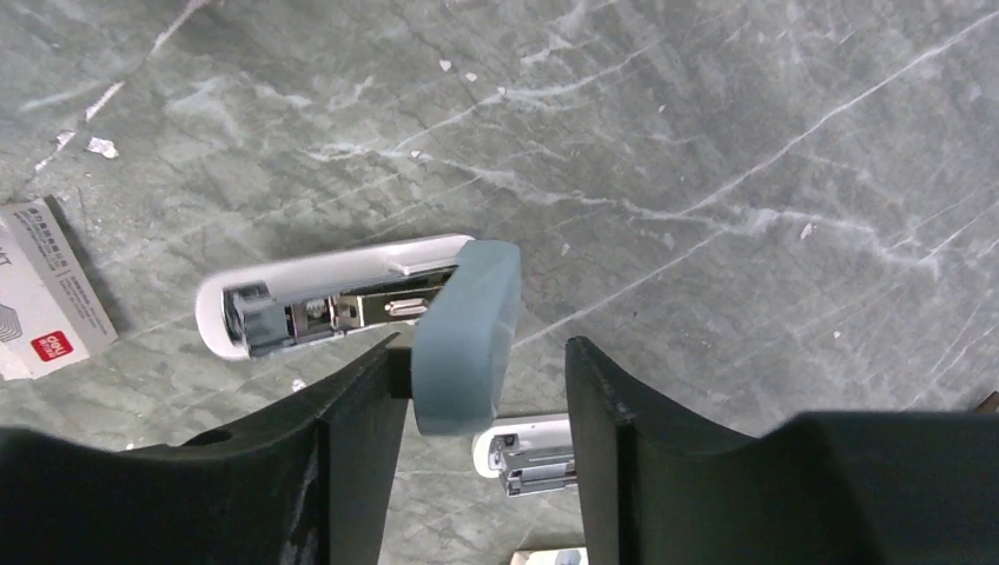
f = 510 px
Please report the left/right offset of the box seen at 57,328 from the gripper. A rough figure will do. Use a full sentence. Laterally, the box seen at 57,328 lies away from the gripper tips by 14 centimetres to the left.
